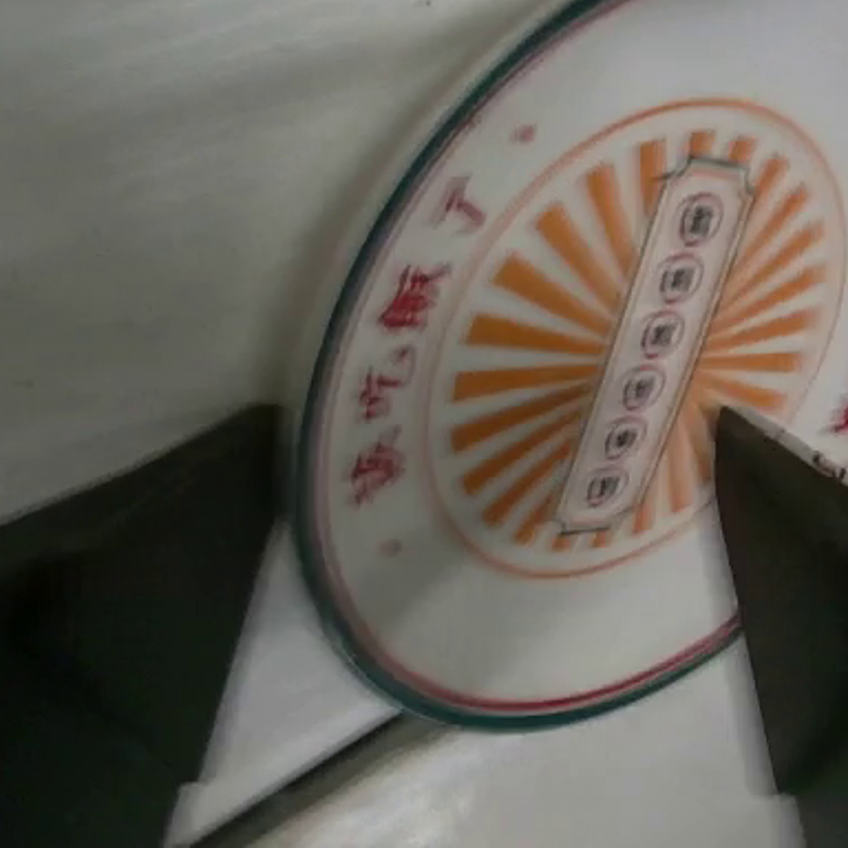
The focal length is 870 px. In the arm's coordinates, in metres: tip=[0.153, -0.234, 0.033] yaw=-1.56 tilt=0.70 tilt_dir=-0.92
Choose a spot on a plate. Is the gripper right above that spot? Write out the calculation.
Plate: pixel (656, 319)
Where the gripper would land: (450, 391)
Error right in the picture ~ 0.050 m
Error up in the picture ~ 0.000 m
Picture right, in the arm's axes = (cos(yaw), sin(yaw)) = (cos(-1.56), sin(-1.56)) = (0.011, -1.000)
Picture up, in the arm's axes = (-sin(yaw), cos(yaw)) = (1.000, 0.011)
Move = error right * picture right + error up * picture up = 0.050 * (0.011, -1.000) + 0.000 * (1.000, 0.011) = (0.001, -0.050) m
Target = tip + move = (0.153, -0.234) + (0.001, -0.050) = (0.154, -0.284) m
Length of the move = sqrt(0.001**2 + (-0.050)**2) = 0.050 m
Lined up (within 0.02 m)? 0.050 >= 0.02, so no
